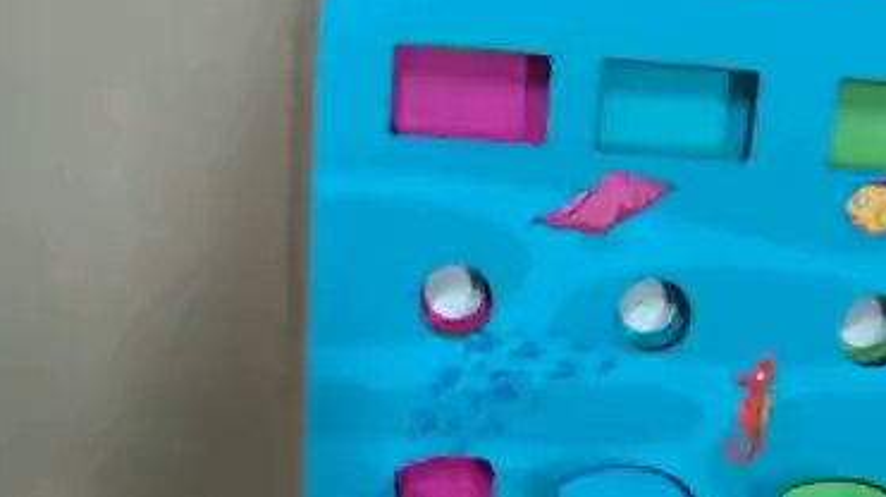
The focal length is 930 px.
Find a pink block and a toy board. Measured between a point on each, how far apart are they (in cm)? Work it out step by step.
Pink block: at (488, 96), depth ≈ 14.4 cm
Toy board: at (774, 323), depth ≈ 15.0 cm
Offset across the image ≈ 5.8 cm
Depth offset = 15.0 - 14.4 = 0.6 cm
Total distance = sqrt(offset across the image^2 + depth offset^2) = sqrt(5.8^2 + 0.6^2) = 5.8 cm
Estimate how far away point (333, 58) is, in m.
0.142
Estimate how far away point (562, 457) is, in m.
0.154
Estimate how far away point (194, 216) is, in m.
0.151
